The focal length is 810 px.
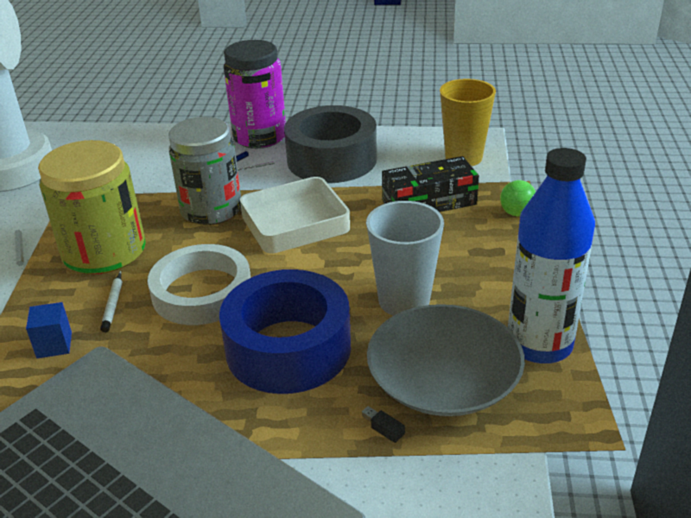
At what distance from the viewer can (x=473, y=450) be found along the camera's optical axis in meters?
0.644

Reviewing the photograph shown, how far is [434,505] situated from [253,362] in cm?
19.0

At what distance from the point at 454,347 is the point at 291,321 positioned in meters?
0.158

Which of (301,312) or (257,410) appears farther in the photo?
(301,312)

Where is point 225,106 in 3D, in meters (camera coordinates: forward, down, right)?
(2.863, -0.536, -0.423)

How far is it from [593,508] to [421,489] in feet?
3.227

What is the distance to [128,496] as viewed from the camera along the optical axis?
60.4cm

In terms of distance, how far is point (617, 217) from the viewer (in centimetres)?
222.1

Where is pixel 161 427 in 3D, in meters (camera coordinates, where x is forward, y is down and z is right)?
(0.659, 0.137, -0.148)

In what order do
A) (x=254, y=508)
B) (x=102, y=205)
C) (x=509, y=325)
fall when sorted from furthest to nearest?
(x=102, y=205) → (x=509, y=325) → (x=254, y=508)

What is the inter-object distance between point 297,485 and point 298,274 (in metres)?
0.214

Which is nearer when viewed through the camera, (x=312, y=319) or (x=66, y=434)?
(x=66, y=434)

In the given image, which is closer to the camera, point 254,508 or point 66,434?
point 254,508

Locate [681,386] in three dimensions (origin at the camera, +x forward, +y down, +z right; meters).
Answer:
(1.226, 0.192, 0.505)

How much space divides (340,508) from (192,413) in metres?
0.156

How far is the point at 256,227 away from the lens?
0.869 m

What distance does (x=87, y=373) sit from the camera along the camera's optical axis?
0.713m

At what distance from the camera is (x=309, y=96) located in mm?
2906

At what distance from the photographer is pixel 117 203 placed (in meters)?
0.810

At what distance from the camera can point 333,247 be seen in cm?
87.3

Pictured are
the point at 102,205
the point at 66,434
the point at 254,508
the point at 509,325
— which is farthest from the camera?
the point at 102,205

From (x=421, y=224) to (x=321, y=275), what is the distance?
10.7cm

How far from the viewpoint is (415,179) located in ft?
2.958
